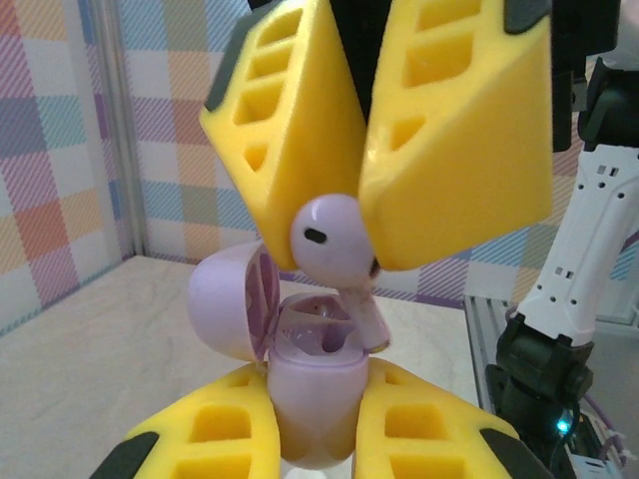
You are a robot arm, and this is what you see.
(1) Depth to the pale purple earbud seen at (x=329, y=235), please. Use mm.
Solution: 62 mm
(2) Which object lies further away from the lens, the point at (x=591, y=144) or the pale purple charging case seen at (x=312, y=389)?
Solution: the point at (x=591, y=144)
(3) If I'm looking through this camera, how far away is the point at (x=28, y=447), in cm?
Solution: 42.7 cm
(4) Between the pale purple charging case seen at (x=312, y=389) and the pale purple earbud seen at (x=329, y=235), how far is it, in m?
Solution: 0.028 m
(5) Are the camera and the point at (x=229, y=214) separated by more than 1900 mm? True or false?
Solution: false
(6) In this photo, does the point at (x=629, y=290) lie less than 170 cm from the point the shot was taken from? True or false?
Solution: true
